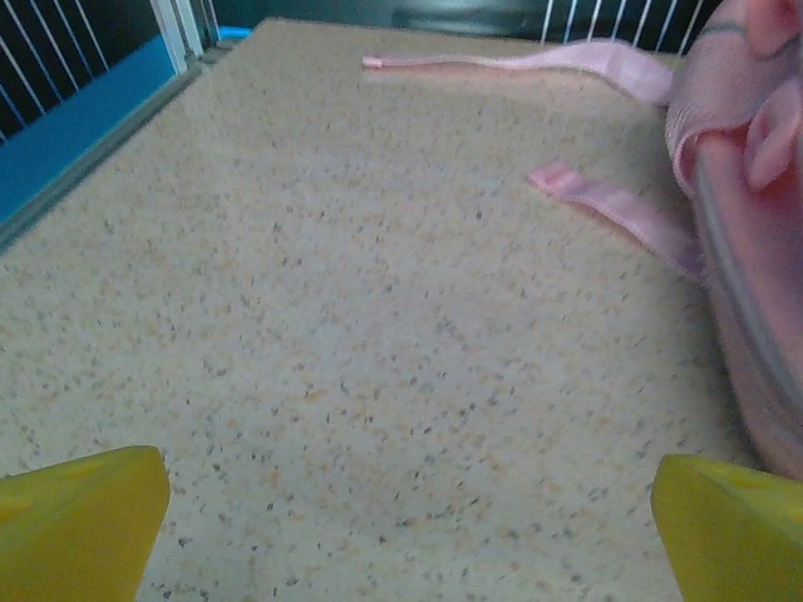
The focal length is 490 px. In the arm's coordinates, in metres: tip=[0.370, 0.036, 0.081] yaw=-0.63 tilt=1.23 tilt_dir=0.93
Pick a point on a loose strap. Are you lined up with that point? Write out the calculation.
Loose strap: pixel (615, 213)
Spot straight below the gripper: (401, 577)
Offset right in the picture ≈ 0.109 m
Offset up in the picture ≈ 0.171 m
Picture right, in the arm's axes = (cos(yaw), sin(yaw)) = (cos(-0.63), sin(-0.63)) = (0.808, -0.589)
Picture up, in the arm's axes = (-sin(yaw), cos(yaw)) = (0.589, 0.808)
Move = offset right × picture right + offset up × picture up = 0.109 × (0.808, -0.589) + 0.171 × (0.589, 0.808) = (0.189, 0.074) m
Target = tip + move = (0.370, 0.036) + (0.189, 0.074) = (0.559, 0.110) m
Length of the move = √(0.189² + 0.074²) = 0.203 m
Lined up (within 0.02 m)? 0.203 ≥ 0.02, so no
